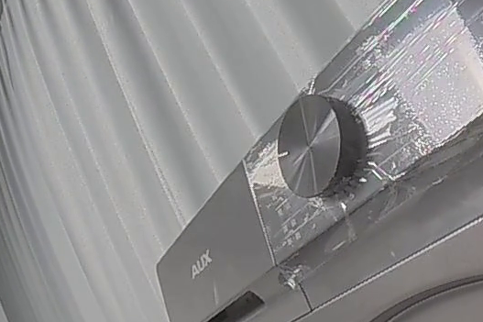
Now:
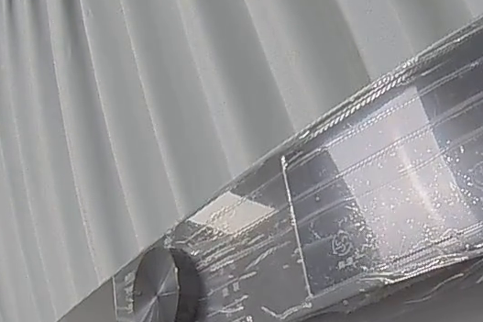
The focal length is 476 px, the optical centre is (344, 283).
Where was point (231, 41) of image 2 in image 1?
out of view
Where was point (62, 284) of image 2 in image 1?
[147, 242]
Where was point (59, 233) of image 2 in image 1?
[138, 198]
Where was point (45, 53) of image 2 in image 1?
[88, 29]
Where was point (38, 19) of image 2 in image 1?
out of view
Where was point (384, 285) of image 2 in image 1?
out of view
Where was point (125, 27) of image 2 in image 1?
out of view
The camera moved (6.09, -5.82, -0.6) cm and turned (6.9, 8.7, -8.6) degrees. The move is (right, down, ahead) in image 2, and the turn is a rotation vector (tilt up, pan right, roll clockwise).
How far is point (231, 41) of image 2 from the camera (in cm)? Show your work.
Same point in image 1: out of view, so can't triangulate
Depth by eye ≈ 91.7 cm
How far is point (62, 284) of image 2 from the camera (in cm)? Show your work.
Same point in image 1: (147, 242)
Lens distortion: too large to triangulate
Depth by eye ≈ 135.0 cm
